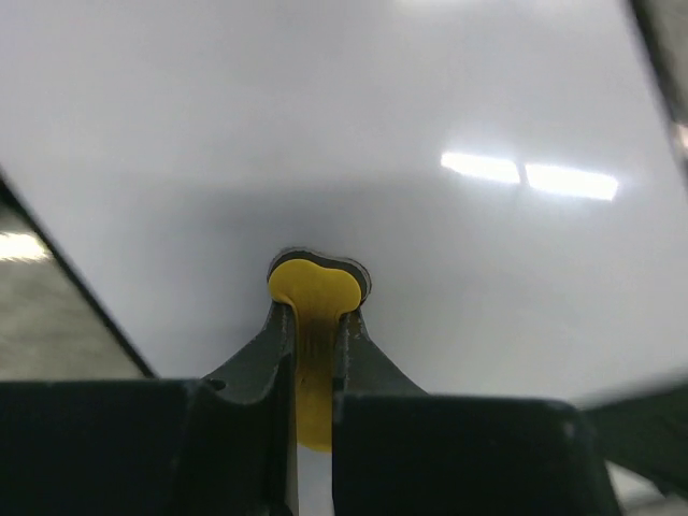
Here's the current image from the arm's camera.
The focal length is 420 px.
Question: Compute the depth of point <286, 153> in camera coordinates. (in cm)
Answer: 13.8 cm

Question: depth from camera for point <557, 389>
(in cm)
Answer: 15.7 cm

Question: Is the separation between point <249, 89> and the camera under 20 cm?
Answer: yep

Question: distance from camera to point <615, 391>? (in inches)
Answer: 5.9 in

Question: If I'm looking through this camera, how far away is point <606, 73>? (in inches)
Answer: 4.9 in

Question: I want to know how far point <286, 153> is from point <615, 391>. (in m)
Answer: 0.144 m

